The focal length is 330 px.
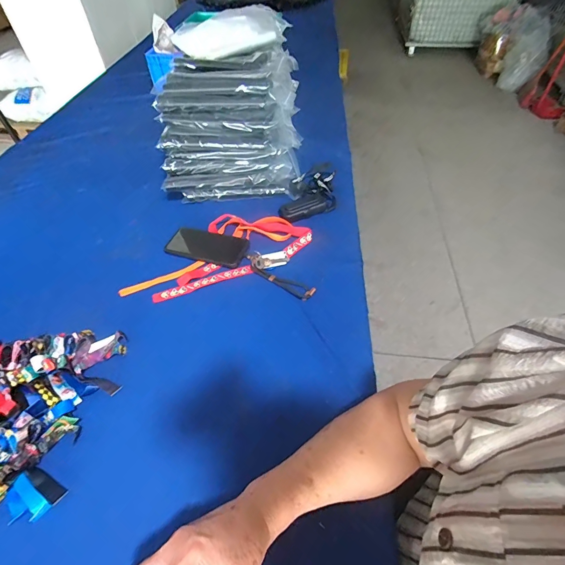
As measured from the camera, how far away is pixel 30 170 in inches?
38.19

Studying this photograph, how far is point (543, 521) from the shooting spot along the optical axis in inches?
7.87

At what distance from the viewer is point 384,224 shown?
1.897 meters

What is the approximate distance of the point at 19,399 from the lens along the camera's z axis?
1.591 ft

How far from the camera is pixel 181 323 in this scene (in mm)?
574

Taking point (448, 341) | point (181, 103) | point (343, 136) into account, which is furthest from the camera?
point (448, 341)

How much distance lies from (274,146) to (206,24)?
58.9cm

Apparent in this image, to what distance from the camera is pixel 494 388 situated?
0.248 meters

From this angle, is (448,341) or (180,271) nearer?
(180,271)

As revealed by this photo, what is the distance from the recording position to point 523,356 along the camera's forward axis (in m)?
0.228

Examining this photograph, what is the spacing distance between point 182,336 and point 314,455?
11.47 inches

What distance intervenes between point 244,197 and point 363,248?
3.325 ft

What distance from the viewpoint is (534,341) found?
0.775 ft

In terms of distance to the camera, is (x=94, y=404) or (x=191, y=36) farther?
(x=191, y=36)

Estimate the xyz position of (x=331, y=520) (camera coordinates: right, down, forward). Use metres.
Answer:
(0.059, 0.286, 0.402)

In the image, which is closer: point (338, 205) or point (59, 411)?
point (59, 411)

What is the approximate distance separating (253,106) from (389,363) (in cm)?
108.9

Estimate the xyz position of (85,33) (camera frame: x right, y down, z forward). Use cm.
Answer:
(-113.8, -143.4, 192.9)

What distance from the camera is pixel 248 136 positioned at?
2.472 ft

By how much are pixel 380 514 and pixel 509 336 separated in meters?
0.300

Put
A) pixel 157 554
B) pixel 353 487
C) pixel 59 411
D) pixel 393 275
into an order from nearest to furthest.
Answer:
pixel 157 554 < pixel 353 487 < pixel 59 411 < pixel 393 275

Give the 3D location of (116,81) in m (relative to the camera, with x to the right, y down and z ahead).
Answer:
(-0.688, -0.835, 1.387)

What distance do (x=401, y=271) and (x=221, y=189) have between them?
1136mm
